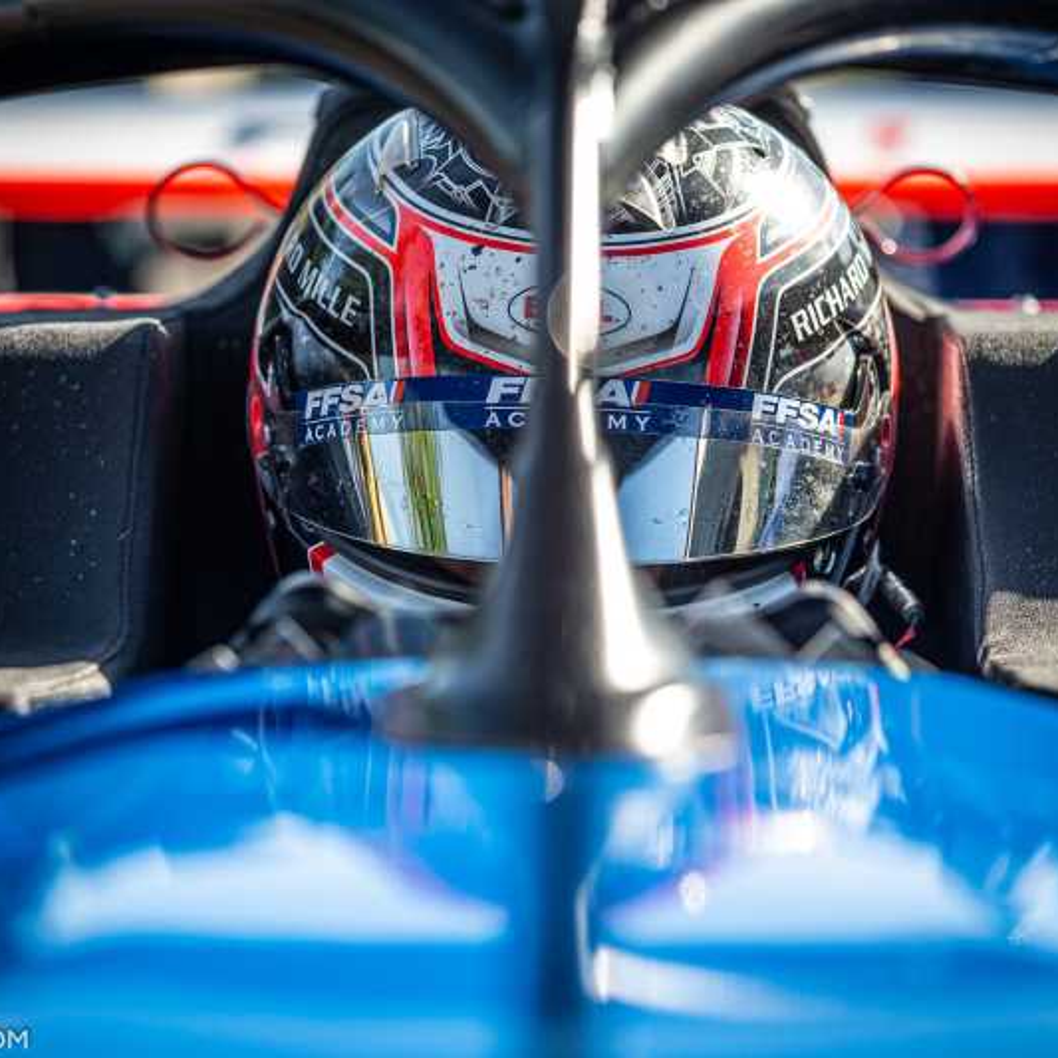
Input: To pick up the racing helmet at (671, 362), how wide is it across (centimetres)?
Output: approx. 25.1 centimetres
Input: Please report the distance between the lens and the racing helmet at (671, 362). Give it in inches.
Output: approx. 42.2 inches
